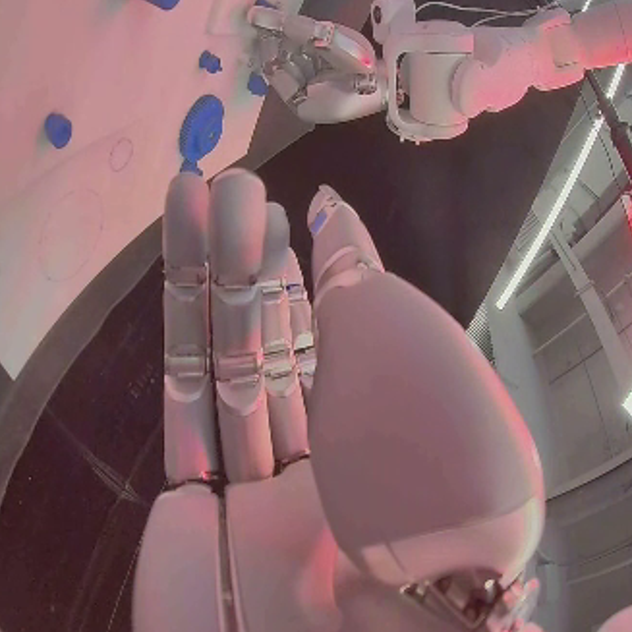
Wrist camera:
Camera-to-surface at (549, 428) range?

1.68 m.

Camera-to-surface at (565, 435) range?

1.60 m.

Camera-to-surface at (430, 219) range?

1.10 m.

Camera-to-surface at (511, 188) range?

0.98 m.

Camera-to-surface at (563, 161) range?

2.15 m.

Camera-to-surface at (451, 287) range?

1.22 m.

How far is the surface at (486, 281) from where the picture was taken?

1.17 m.

